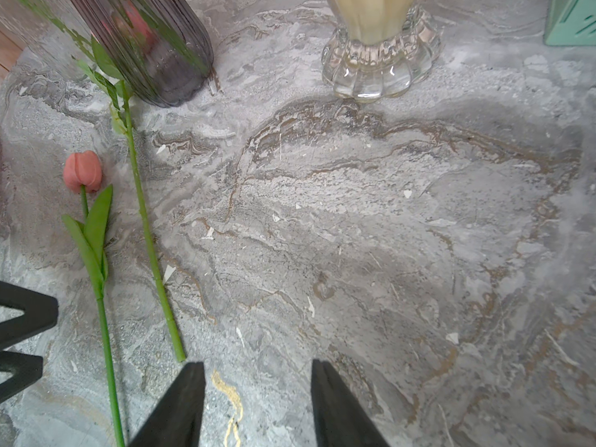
Would you say the pink tulip at <82, 172> sits under 60 centimeters away from the camera?
yep
Find the distance between the point at <516, 204> and the camera. I need it in cm.
about 18.8 centimeters
Which is nearer to the camera, would you say: the point at <231, 144> or the point at <392, 342>?
the point at <392, 342>
